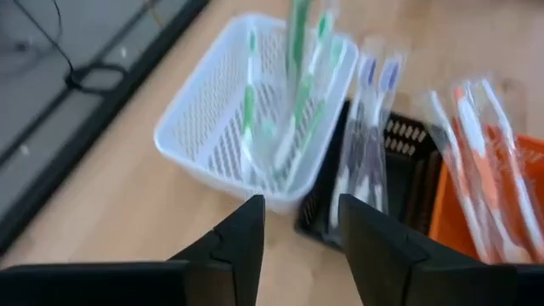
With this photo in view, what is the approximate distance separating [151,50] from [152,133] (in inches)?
5.03

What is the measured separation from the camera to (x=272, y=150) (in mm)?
319

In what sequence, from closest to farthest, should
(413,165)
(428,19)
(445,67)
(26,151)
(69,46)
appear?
(413,165) < (445,67) < (428,19) < (26,151) < (69,46)

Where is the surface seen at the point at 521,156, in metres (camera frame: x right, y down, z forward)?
(0.228, 0.001, 0.251)

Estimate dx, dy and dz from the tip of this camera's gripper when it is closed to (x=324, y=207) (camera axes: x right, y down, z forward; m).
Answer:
(0.042, 0.035, 0.179)

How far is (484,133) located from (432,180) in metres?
0.07

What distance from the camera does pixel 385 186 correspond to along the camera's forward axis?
274 mm

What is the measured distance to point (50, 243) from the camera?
0.28 metres

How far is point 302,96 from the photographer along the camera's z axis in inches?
11.03

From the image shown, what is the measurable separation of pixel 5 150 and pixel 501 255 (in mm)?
1806

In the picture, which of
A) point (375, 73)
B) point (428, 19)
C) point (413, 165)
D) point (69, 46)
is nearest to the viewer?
point (375, 73)

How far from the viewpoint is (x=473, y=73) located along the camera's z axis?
1.228 feet

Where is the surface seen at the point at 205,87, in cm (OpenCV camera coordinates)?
(-7.3, -7.3, 29.2)

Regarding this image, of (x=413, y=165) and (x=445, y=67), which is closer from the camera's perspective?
(x=413, y=165)

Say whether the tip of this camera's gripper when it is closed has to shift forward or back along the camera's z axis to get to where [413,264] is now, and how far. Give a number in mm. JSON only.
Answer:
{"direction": "back", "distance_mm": 52}

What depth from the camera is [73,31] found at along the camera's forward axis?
5.453 ft

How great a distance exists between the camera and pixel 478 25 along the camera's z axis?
0.42 metres

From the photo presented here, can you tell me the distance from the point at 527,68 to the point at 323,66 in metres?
0.32

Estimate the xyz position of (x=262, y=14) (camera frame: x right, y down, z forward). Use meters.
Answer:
(-0.019, -0.228, 0.440)

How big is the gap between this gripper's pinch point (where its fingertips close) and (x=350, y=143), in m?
0.18

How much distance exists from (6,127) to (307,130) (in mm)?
1732

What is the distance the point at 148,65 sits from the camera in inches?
14.80

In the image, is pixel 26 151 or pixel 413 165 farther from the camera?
pixel 26 151

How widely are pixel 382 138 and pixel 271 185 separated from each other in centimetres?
12.3

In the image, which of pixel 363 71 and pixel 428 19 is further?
pixel 428 19

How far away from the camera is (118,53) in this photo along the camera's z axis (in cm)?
157.0

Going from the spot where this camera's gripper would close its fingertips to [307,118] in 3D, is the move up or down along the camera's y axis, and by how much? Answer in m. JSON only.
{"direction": "up", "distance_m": 0.057}
